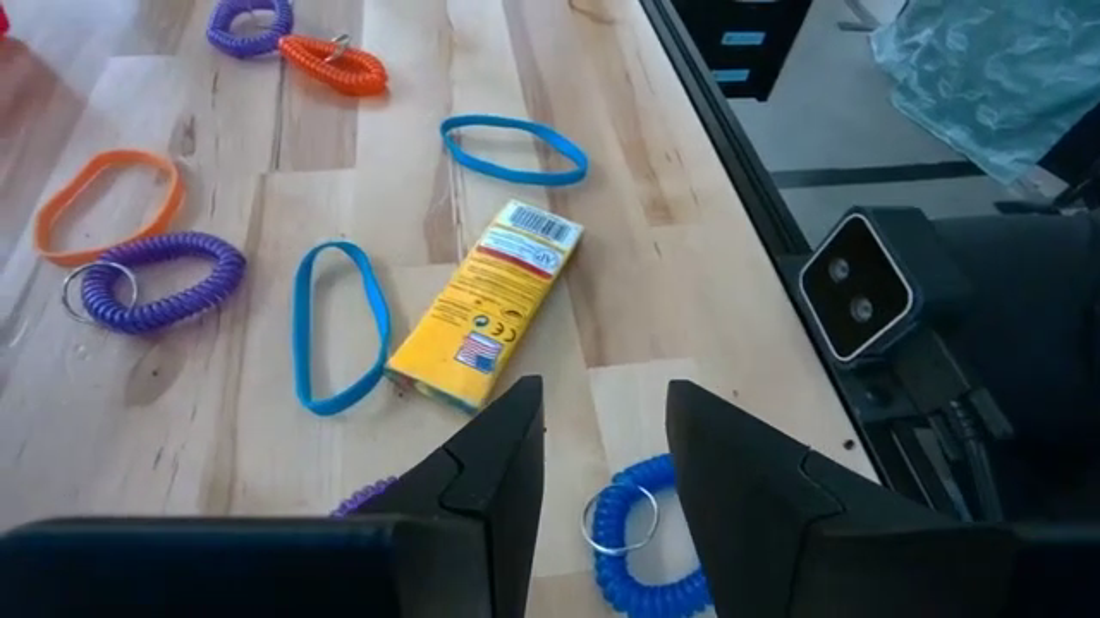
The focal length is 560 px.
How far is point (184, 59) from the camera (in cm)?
30.3
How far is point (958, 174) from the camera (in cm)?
171.2
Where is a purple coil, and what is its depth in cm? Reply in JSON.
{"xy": [164, 277], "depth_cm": 21.9}
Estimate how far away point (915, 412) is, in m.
0.20
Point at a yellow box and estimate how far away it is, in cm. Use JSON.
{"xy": [490, 309], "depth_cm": 20.6}
